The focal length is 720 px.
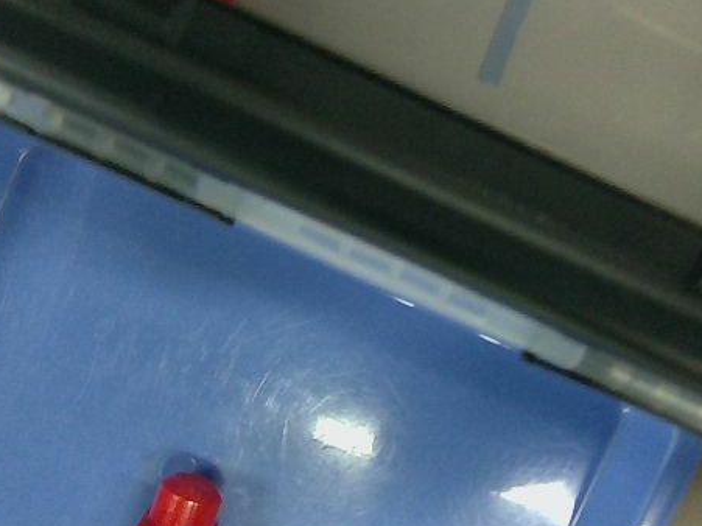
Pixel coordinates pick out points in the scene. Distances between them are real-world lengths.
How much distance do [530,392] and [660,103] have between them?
137mm

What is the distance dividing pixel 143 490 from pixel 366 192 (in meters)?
0.23

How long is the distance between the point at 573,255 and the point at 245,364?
0.20m

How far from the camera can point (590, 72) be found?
1.017 feet

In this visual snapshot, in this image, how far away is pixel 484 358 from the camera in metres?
0.31

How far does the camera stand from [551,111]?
1.017 ft

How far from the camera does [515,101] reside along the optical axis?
1.015 feet

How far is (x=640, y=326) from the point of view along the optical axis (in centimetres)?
14.0

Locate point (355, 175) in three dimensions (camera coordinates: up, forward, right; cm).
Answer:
(1.7, 13.9, 0.1)

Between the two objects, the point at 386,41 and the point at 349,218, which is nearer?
the point at 349,218

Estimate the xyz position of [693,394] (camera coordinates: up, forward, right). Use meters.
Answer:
(-0.027, 0.143, 0.069)

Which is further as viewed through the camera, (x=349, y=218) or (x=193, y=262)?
(x=193, y=262)

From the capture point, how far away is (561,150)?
311mm

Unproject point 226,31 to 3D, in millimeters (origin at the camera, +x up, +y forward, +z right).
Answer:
(46, 146, -25)

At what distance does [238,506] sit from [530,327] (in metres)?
0.21

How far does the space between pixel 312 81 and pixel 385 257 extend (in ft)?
0.12

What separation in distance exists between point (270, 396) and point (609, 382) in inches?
7.38

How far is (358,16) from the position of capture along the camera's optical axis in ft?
1.01

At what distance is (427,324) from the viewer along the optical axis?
1.024ft

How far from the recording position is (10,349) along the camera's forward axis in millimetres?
307
